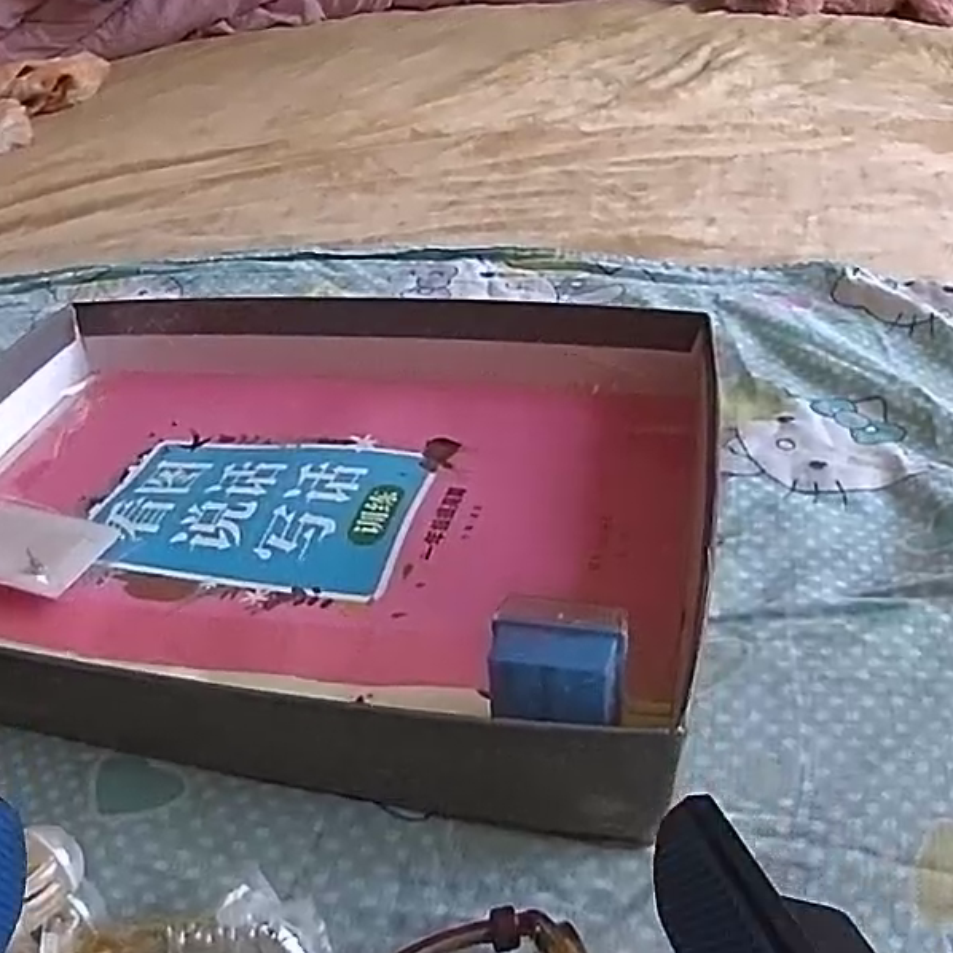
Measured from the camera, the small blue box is 9 inches away.
